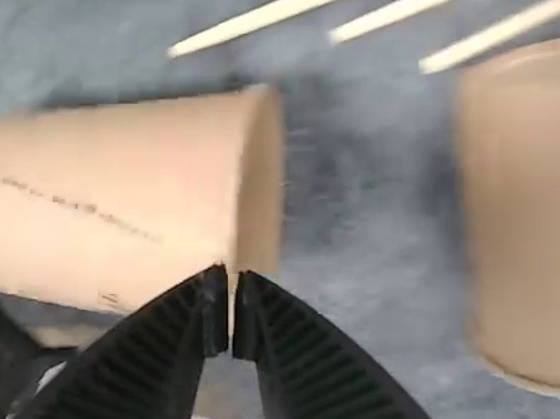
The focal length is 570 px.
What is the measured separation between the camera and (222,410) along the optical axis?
256 mm

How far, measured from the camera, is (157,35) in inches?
6.94

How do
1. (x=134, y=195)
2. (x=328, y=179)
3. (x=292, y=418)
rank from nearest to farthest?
(x=292, y=418)
(x=134, y=195)
(x=328, y=179)

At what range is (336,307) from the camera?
0.760 feet

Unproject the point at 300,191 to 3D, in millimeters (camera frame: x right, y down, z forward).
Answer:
(7, -6, 206)

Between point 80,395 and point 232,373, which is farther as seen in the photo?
point 232,373

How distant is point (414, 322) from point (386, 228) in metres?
0.047

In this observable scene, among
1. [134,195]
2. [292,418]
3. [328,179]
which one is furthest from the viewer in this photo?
[328,179]

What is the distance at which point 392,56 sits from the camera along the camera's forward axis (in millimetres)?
183

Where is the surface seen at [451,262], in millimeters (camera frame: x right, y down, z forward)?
(66, 20, 223)

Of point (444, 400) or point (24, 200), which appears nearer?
point (24, 200)

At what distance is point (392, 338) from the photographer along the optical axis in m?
0.240

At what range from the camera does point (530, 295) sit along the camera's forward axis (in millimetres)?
161

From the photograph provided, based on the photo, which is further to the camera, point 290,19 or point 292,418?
point 290,19

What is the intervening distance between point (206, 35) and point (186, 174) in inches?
2.17

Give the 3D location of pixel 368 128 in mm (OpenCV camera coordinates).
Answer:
(30, -28, 195)

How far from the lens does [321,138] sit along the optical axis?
0.196 metres

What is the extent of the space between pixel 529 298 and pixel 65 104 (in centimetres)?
15.4

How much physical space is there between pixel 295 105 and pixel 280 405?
0.386 ft

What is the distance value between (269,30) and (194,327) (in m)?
0.103

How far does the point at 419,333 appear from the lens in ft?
0.785

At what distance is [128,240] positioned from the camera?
14.8 cm

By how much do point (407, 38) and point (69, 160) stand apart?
11.0cm
